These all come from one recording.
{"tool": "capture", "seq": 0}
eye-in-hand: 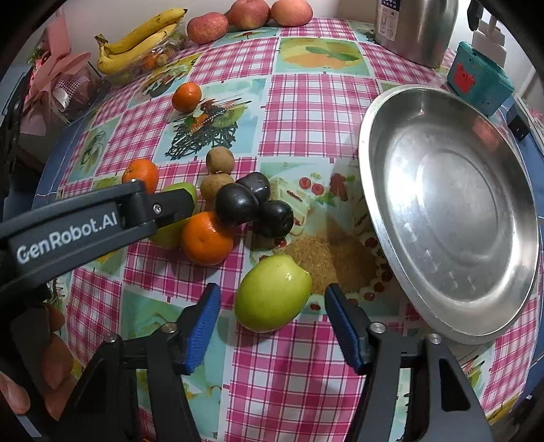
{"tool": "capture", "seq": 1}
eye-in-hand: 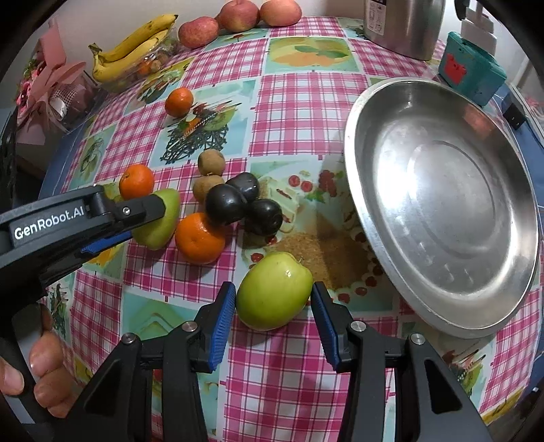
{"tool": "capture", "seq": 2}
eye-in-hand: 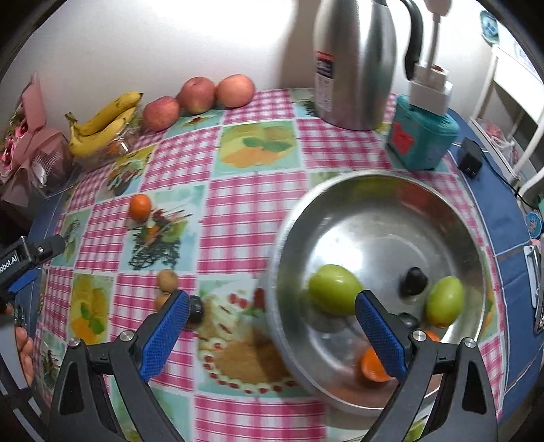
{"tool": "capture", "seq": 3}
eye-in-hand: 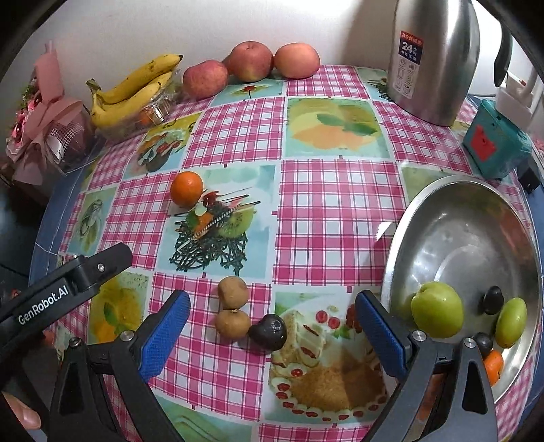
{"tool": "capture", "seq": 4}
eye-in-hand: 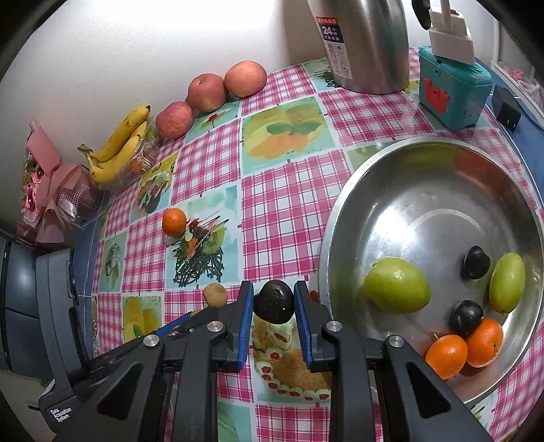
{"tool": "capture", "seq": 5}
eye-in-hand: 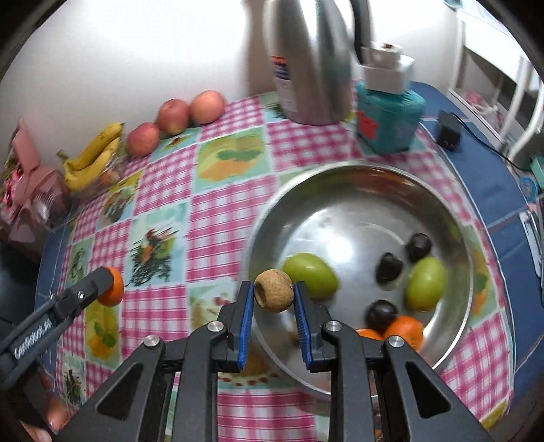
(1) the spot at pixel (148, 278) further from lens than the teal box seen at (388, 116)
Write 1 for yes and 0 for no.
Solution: 1
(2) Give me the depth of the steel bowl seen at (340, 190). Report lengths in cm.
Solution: About 22.2 centimetres
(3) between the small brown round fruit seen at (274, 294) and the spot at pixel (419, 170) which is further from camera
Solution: The spot at pixel (419, 170)
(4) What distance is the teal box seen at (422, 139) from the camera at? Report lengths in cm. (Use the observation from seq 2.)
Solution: About 18.5 centimetres
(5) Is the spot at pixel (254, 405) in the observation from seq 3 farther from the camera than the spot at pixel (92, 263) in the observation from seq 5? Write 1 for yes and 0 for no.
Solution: 0
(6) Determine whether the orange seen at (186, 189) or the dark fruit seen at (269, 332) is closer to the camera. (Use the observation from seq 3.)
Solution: The dark fruit
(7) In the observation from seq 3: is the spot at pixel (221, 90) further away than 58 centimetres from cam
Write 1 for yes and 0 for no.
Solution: 0
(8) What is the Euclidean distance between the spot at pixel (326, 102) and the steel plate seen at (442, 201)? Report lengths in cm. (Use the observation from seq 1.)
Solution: About 14.2 centimetres
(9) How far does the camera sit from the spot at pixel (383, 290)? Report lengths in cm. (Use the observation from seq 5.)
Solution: About 17.8 centimetres
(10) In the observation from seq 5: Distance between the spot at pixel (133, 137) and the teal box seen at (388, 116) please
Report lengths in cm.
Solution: About 45.3 centimetres
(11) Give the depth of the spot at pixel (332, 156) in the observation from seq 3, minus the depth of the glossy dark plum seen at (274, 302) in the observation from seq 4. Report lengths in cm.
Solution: 8.3 centimetres
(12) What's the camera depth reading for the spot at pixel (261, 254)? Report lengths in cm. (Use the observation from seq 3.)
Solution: About 17.6 centimetres
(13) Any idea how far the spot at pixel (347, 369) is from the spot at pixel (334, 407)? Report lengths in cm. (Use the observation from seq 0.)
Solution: About 3.3 centimetres
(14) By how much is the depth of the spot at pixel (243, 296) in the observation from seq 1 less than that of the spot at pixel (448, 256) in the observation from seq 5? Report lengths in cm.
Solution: 5.2 centimetres
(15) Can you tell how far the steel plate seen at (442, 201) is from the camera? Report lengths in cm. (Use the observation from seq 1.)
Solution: About 13.2 centimetres
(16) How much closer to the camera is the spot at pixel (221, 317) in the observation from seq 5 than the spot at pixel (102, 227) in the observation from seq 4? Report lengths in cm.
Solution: 30.2 centimetres
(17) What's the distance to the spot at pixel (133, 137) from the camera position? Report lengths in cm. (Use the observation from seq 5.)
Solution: About 33.2 centimetres
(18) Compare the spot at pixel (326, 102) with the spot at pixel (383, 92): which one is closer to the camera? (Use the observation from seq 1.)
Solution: The spot at pixel (383, 92)
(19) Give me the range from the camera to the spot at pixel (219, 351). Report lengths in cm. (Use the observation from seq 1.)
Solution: About 7.2 centimetres
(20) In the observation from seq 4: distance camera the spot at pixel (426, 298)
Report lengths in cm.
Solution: About 11.2 centimetres
